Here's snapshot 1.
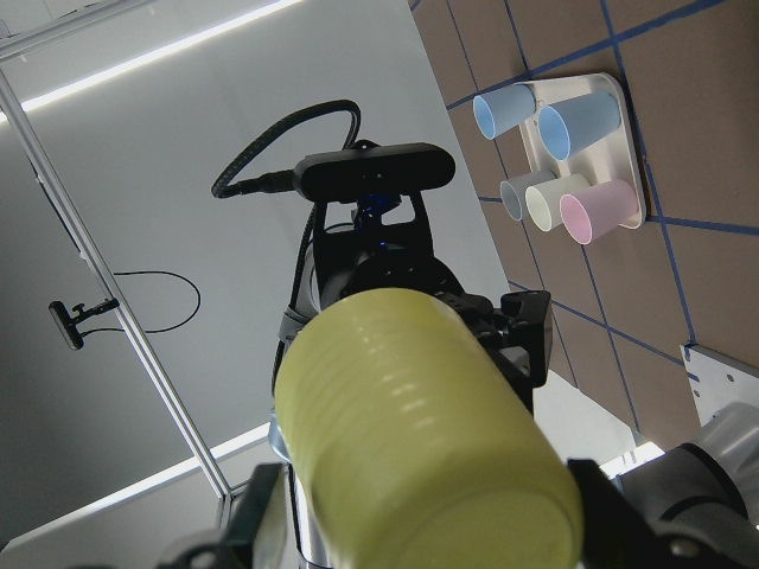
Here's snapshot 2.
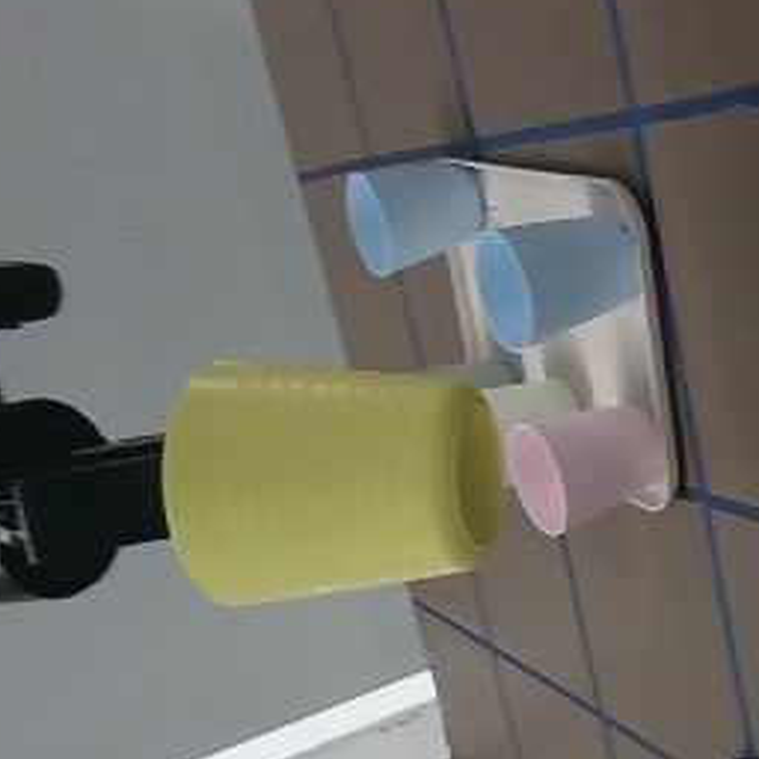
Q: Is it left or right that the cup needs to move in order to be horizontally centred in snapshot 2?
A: left
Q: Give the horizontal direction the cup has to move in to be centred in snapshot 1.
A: left
